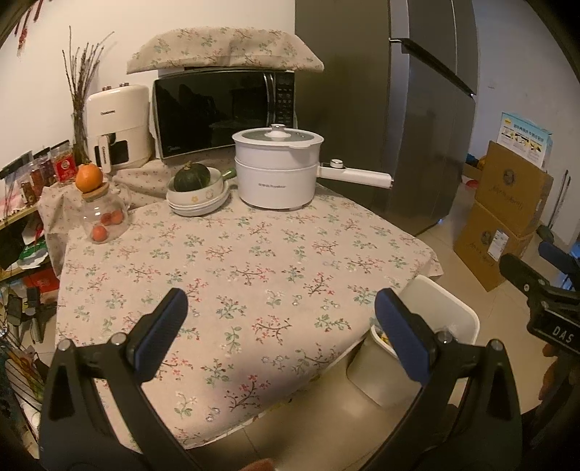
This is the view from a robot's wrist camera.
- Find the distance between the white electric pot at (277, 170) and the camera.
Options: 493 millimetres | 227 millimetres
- 493 millimetres
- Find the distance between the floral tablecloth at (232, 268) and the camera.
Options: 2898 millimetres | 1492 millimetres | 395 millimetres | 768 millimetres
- 395 millimetres
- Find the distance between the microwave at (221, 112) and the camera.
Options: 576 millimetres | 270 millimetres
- 576 millimetres
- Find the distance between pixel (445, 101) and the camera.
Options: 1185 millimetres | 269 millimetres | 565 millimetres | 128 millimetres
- 565 millimetres
